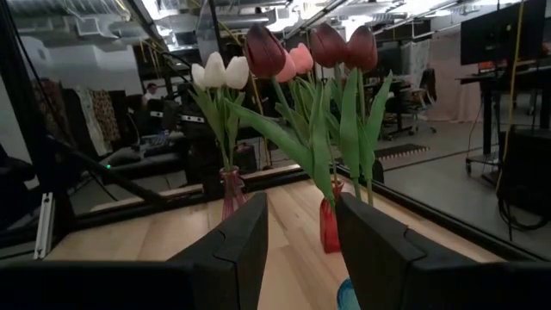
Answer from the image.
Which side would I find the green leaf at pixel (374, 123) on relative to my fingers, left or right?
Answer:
Right
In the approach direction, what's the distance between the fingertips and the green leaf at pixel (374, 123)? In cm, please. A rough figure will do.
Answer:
16 centimeters
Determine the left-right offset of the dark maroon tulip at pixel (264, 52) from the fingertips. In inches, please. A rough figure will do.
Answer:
1 inch to the left
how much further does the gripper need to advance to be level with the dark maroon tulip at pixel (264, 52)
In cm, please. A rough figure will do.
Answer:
15 centimeters
